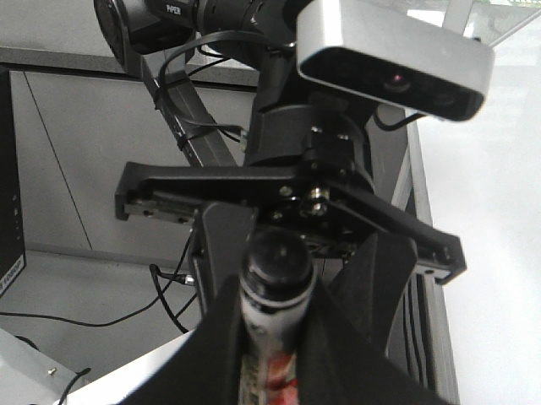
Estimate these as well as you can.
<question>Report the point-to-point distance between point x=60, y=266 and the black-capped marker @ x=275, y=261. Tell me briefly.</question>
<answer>Estimated: 1665 mm.</answer>
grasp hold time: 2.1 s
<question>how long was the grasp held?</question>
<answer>The grasp was held for 2.1 s.</answer>
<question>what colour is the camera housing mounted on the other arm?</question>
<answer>Silver-grey with a black front</answer>
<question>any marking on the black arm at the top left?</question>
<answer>Yes, it has PIPER printed on it in light letters.</answer>
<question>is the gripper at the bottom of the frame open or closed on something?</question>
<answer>It looks closed on a bottle- or marker-like object with a black top.</answer>
